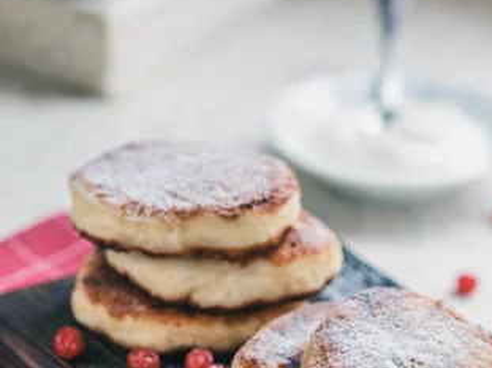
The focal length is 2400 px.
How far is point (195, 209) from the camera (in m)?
0.905
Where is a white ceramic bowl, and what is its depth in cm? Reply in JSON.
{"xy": [356, 92], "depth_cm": 119.2}
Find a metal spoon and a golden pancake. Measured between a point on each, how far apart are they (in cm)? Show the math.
Metal spoon: at (388, 51), depth ≈ 116.5 cm
Golden pancake: at (246, 275), depth ≈ 91.9 cm
Offset in the image plane ≈ 12.5 cm
Depth offset = 116.5 − 91.9 = 24.6 cm
Straight-line distance = √(offset in the image plane² + depth offset²) = √(12.5² + 24.6²) = 27.6 cm
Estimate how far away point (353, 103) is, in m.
1.186
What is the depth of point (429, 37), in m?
1.336
